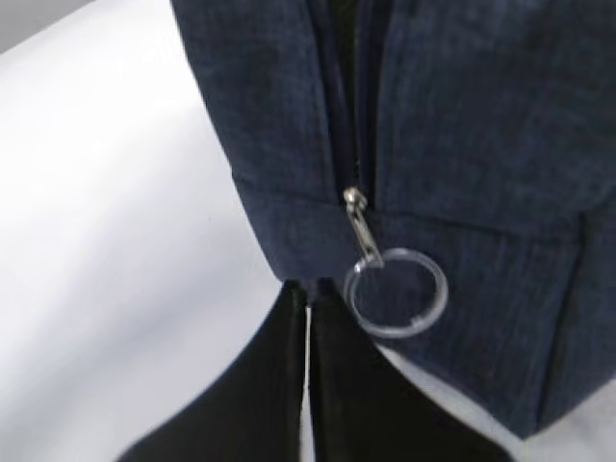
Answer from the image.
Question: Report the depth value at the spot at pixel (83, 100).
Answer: 43.4 cm

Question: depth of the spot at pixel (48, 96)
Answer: 45.8 cm

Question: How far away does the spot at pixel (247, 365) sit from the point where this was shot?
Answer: 8.2 cm

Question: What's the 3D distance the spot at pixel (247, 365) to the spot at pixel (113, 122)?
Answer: 35.9 cm

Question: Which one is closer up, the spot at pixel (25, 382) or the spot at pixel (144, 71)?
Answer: the spot at pixel (25, 382)

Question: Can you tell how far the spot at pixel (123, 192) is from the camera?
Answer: 31.9 cm

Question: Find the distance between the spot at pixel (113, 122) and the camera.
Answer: 39.1 cm

